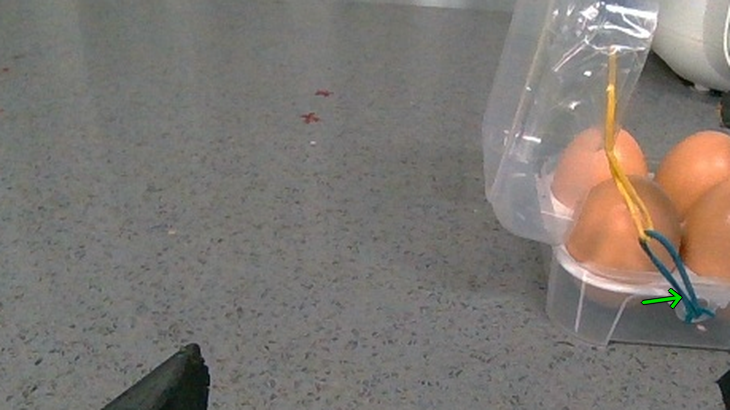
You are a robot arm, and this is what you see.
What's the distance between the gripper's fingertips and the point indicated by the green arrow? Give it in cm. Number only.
15.1
